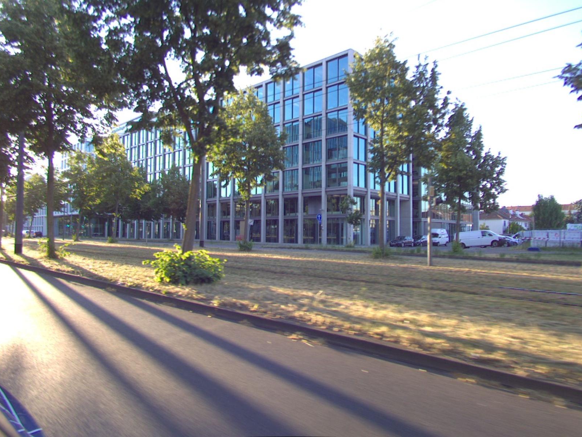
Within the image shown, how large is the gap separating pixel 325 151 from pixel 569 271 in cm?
3870

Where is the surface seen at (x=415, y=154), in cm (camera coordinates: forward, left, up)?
(1731, -600, 299)

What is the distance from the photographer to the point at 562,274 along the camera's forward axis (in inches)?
434

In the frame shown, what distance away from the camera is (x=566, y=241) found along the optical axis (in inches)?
1243

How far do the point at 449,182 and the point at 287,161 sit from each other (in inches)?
481

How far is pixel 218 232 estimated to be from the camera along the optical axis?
208 ft

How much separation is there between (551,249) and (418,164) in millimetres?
22671

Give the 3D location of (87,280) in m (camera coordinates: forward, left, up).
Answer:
(9.60, 5.36, -1.59)

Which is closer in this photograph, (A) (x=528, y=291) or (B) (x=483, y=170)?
(A) (x=528, y=291)

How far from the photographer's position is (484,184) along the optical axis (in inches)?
997

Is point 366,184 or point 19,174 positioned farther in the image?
point 366,184

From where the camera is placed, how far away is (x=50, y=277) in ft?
36.8

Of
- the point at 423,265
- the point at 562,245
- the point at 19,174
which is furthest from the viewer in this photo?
the point at 562,245

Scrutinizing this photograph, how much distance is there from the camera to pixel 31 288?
29.9ft

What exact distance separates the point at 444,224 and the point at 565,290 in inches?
2445

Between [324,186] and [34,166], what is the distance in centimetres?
3330

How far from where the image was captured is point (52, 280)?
34.1 ft

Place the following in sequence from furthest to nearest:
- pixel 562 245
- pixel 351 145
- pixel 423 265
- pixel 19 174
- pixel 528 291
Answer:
pixel 351 145
pixel 562 245
pixel 19 174
pixel 423 265
pixel 528 291

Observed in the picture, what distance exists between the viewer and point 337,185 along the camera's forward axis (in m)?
47.6

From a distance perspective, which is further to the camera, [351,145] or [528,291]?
[351,145]

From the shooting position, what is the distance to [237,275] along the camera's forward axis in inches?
438

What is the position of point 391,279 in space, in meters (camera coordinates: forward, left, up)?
(9.46, -2.62, -1.55)

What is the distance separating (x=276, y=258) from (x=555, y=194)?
1674 inches
